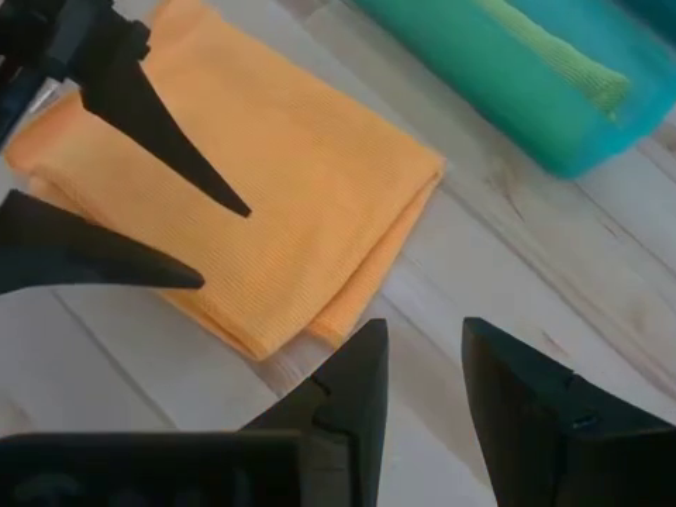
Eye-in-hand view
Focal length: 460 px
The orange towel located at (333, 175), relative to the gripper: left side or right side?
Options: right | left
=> left
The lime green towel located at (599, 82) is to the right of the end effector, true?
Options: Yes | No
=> Yes
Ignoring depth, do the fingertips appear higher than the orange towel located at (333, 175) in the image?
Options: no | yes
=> no
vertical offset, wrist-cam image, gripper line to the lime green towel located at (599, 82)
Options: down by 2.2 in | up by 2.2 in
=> up by 2.2 in
